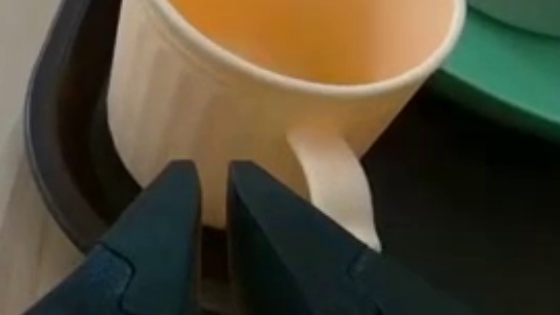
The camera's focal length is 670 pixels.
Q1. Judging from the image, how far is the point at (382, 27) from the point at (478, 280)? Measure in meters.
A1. They're about 0.097 meters apart.

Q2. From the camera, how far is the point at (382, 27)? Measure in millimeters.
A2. The depth is 203 millimeters.

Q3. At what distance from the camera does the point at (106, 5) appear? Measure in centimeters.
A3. Looks like 24.6 centimeters.

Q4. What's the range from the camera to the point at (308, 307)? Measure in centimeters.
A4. Somewhere near 7.1 centimeters.

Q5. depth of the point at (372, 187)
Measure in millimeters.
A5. 254 millimeters.

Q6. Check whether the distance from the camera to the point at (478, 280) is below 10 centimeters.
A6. Nope

